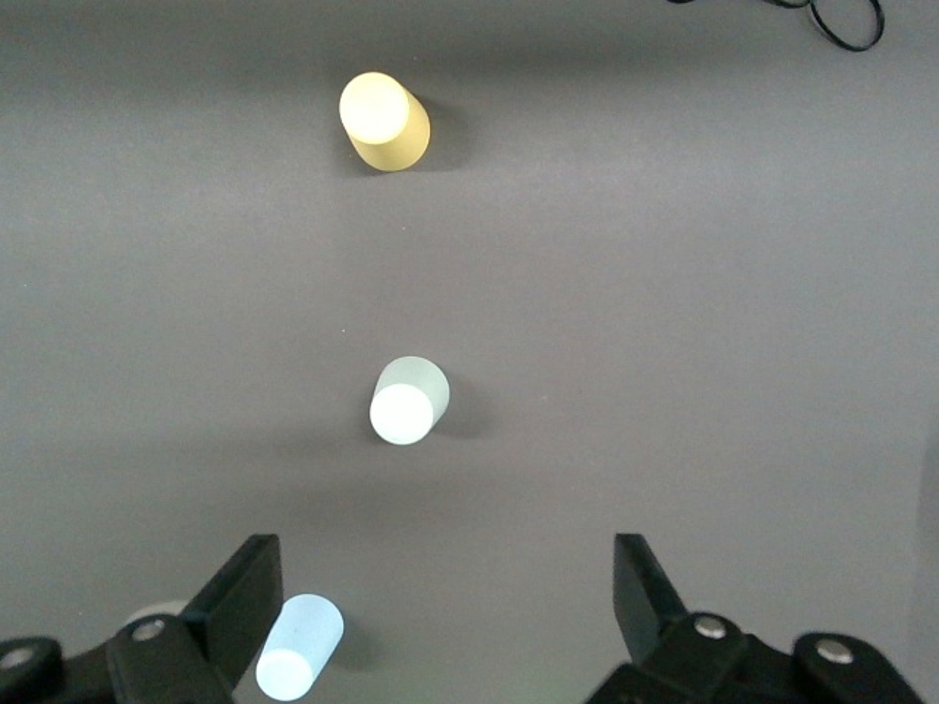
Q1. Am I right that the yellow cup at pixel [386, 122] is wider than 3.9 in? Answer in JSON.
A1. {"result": false}

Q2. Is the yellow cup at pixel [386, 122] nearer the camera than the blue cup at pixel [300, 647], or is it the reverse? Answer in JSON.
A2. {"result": "yellow cup"}

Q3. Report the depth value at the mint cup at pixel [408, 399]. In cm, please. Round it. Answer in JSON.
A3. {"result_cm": 50}

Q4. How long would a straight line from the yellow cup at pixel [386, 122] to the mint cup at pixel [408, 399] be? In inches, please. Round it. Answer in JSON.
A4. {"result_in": 9}

